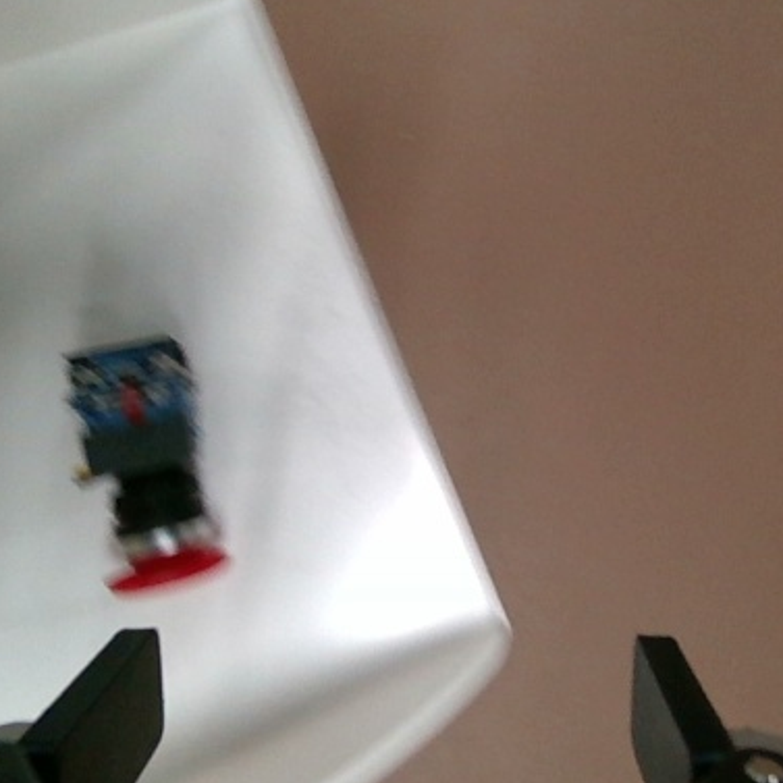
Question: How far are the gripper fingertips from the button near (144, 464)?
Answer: 15.3 centimeters

